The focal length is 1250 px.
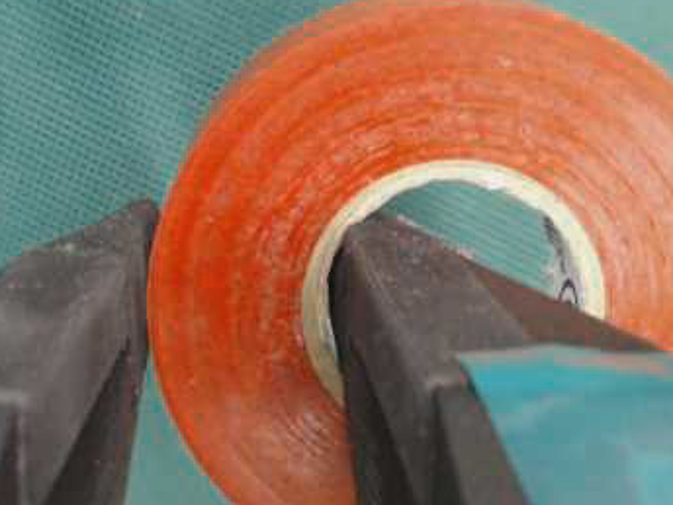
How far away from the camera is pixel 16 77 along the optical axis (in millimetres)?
196

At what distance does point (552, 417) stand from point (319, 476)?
0.195 feet

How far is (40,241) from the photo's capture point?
20.5cm

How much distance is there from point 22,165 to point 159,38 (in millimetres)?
31

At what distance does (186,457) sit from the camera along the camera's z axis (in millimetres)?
221

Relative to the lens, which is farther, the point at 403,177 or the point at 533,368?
the point at 403,177

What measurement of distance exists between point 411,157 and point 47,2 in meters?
0.086

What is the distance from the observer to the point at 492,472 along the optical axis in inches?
3.23

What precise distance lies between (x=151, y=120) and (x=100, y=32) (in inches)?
0.65

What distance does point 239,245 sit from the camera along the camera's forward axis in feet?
0.439

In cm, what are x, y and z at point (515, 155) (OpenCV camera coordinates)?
(1.9, -1.0, 13.2)

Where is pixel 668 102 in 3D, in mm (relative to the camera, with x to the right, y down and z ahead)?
(34, -16, 131)

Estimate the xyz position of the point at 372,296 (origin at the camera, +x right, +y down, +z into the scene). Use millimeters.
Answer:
(3, 4, 117)

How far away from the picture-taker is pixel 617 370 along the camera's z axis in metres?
0.093

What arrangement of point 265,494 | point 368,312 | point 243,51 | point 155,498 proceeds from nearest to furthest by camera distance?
point 368,312 < point 265,494 < point 243,51 < point 155,498

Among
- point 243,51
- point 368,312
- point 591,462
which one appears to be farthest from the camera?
point 243,51

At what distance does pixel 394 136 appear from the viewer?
0.131m

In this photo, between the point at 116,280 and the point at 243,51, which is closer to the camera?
the point at 116,280

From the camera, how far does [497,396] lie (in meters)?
0.089

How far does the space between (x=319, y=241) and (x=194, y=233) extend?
0.044ft

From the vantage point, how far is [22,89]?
196 mm

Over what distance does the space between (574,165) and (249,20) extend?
79 mm

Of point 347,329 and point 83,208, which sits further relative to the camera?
point 83,208
